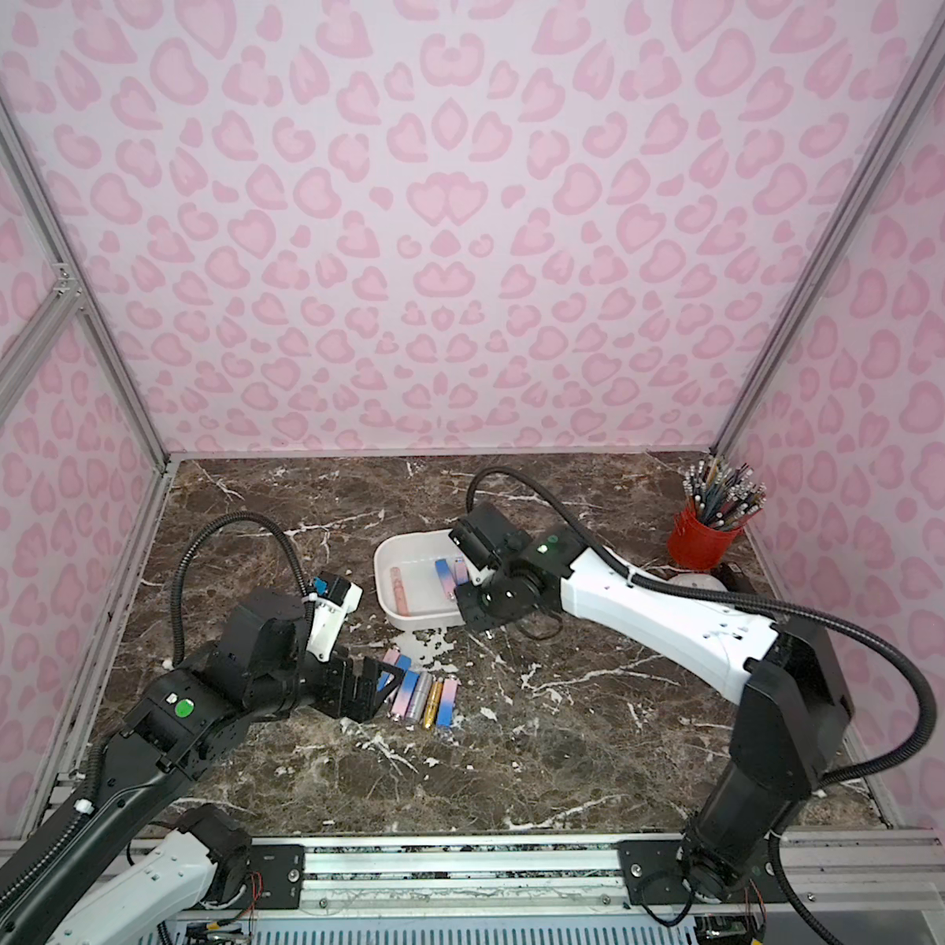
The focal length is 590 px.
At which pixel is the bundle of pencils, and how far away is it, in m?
(727, 496), 0.926 m
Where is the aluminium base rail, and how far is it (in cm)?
(441, 881), 75.9 cm
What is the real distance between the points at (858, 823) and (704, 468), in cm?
54.1
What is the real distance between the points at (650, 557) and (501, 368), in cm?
44.5
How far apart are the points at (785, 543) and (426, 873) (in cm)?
85.5
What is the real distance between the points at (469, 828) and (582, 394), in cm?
80.1
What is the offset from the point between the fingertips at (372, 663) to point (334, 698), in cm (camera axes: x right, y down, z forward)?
-3.4, 1.0, -10.1
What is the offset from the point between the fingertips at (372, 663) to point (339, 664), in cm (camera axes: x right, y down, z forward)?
-2.9, -2.7, -10.3
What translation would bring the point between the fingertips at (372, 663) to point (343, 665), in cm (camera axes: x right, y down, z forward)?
-2.4, -2.7, -10.7
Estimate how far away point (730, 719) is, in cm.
88.1
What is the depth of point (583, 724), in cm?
87.7
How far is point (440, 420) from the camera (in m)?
1.220
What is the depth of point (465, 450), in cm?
127.8
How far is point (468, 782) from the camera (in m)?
0.827
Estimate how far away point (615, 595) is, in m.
0.547
